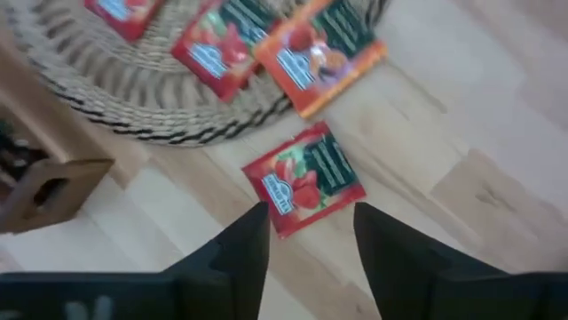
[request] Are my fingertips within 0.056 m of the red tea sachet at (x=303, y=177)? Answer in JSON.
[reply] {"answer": false}
